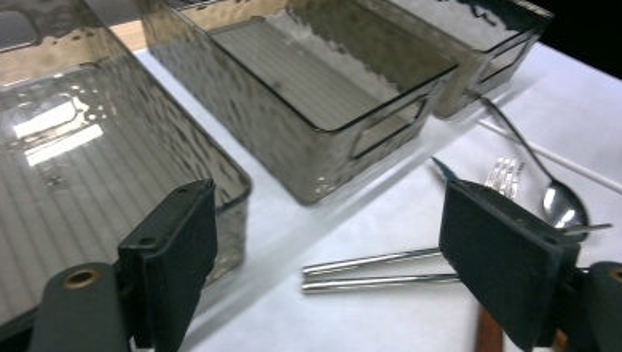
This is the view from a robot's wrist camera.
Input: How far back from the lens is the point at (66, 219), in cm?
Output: 22 centimeters
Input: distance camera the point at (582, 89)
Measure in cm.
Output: 43 centimeters
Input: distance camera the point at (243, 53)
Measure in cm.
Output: 37 centimeters
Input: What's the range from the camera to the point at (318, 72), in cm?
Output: 37 centimeters
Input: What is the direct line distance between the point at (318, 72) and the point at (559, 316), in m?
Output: 0.33 meters
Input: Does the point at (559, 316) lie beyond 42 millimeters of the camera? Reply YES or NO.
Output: YES
